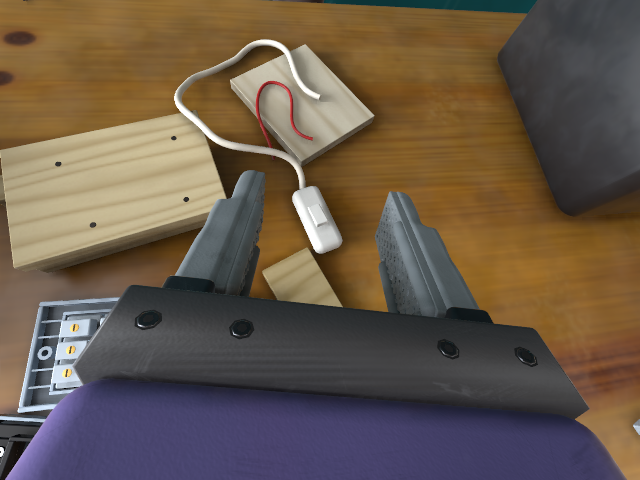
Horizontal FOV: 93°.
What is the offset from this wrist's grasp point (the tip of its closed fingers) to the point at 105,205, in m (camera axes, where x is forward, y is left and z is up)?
(0.050, 0.145, 0.006)

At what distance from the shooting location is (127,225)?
0.200 meters

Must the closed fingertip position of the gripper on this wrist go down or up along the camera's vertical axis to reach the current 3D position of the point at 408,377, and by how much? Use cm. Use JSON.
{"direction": "down", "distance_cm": 4.3}

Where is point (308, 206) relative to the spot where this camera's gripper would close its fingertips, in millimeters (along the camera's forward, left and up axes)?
(87, 11, 10)

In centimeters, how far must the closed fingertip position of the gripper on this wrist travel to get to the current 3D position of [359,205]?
11.5

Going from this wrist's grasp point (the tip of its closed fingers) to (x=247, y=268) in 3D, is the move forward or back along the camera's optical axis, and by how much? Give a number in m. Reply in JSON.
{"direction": "back", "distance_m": 0.037}

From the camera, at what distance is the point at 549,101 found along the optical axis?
0.285 m

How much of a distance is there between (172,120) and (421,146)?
218 millimetres

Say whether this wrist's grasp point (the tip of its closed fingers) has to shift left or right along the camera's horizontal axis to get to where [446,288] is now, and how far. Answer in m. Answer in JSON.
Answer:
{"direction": "right", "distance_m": 0.037}

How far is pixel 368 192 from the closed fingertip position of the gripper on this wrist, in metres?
0.125

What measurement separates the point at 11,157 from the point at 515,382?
11.70 inches

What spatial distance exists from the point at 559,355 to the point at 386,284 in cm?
21.2

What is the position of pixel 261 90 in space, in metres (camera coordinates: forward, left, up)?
(0.274, 0.053, 0.134)

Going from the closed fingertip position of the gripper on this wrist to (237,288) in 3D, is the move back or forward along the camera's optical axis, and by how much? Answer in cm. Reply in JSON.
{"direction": "back", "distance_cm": 6.8}

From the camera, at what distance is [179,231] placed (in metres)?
0.229

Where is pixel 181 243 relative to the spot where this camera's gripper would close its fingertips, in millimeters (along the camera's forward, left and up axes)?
(79, 107, -19)

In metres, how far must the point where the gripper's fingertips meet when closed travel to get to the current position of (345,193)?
0.116

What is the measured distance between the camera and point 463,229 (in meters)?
0.268

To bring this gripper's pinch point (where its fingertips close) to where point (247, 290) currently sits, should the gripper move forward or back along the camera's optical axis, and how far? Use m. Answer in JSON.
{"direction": "back", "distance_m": 0.040}

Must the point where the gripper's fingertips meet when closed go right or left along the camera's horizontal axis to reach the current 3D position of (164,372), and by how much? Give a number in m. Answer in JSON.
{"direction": "left", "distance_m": 0.028}
